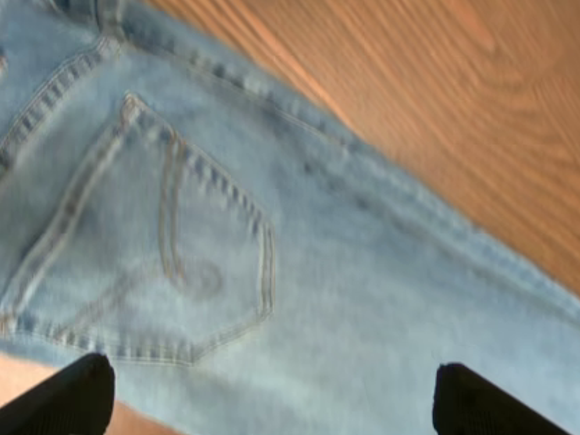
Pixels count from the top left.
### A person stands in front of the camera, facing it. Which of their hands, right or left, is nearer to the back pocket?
Right.

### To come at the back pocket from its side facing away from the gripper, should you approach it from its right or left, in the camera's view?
Left.

